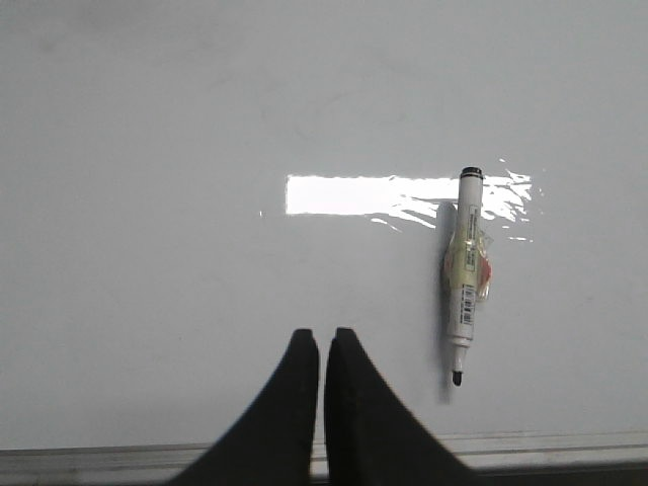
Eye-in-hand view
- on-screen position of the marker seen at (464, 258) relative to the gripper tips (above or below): Above
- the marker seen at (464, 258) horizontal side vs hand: Right
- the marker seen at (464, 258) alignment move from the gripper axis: Right: 89 millimeters; down: 57 millimeters
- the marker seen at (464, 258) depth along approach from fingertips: 182 millimeters
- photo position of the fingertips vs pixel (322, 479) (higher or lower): Higher
